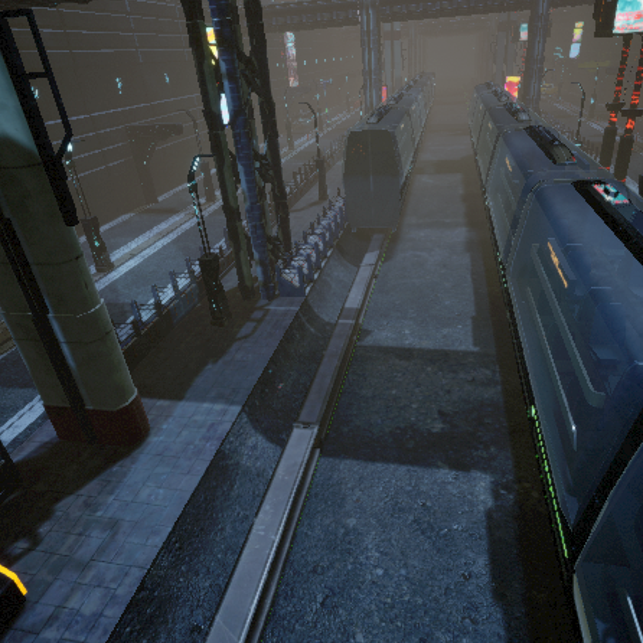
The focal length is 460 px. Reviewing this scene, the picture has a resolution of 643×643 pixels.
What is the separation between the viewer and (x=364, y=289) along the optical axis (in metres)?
18.2

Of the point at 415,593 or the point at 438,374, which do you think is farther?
the point at 438,374

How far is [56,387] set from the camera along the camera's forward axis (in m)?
10.9

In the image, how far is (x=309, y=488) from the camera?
1112 cm

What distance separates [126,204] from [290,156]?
1720 centimetres

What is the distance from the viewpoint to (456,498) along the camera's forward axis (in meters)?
10.5

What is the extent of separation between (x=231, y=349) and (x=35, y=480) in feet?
19.2

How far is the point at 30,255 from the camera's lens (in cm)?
913

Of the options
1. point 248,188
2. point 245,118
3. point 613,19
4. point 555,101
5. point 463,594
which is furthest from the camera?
point 555,101

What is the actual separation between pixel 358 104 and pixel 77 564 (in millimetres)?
77928

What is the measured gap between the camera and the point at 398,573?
9.23m

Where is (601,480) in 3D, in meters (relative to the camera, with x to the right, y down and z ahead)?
(3.40, 1.91, 5.48)

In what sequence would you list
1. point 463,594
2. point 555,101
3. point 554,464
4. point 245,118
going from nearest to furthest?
point 554,464 → point 463,594 → point 245,118 → point 555,101

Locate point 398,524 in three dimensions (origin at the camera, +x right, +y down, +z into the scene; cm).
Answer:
(170, 433, 1012)

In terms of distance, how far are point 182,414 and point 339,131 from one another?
4740 cm

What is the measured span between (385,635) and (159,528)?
4.66m

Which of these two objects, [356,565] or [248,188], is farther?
[248,188]

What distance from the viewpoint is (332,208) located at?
24026 millimetres

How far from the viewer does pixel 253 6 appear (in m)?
14.5

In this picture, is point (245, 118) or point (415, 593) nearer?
point (415, 593)

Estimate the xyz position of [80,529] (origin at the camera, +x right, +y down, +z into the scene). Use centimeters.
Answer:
(-471, 407, 968)

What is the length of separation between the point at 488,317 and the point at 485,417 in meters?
5.39

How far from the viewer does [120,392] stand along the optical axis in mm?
10754
